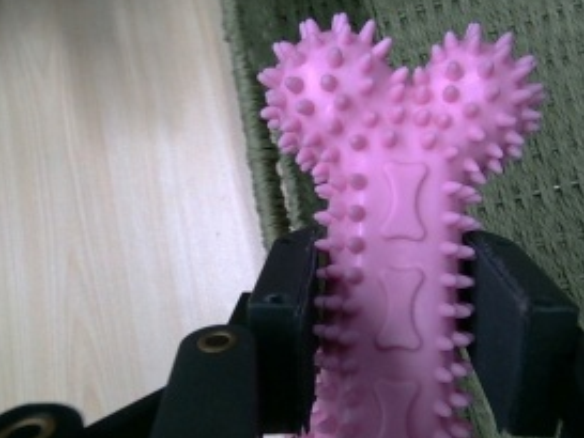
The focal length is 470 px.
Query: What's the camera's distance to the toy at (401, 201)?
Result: Around 7.1 cm
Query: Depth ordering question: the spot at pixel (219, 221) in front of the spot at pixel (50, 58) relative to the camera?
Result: Yep
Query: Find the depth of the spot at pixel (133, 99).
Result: Around 33.2 cm
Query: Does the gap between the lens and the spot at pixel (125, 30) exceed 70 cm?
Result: Nope
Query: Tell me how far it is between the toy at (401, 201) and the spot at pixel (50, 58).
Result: Around 36.6 cm
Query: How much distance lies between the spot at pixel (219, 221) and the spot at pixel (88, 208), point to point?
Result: Around 9.4 cm
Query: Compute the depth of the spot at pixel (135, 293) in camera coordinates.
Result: Around 29.8 cm
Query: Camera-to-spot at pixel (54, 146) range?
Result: Around 34.2 cm
